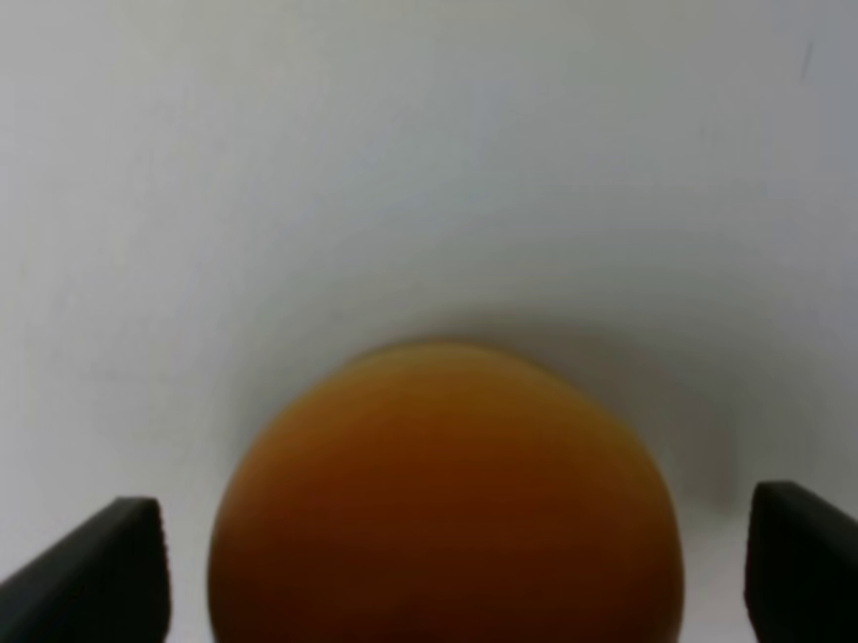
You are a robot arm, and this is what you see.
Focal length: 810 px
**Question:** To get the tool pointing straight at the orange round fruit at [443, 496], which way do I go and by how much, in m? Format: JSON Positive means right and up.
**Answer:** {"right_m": -0.003, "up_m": 0.014}

